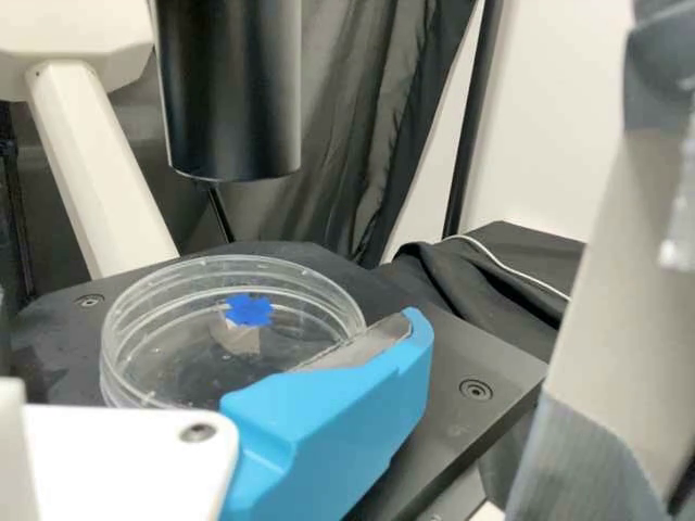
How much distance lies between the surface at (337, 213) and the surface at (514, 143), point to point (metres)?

About 0.46 metres.

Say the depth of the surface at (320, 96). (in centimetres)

The surface at (320, 96) sits about 99 centimetres away.

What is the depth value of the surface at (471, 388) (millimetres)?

It's roughly 188 millimetres from the lens.

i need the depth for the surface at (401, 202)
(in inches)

Looks like 47 inches.

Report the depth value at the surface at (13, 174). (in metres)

It's 0.69 metres away.

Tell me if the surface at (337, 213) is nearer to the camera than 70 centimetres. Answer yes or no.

No.

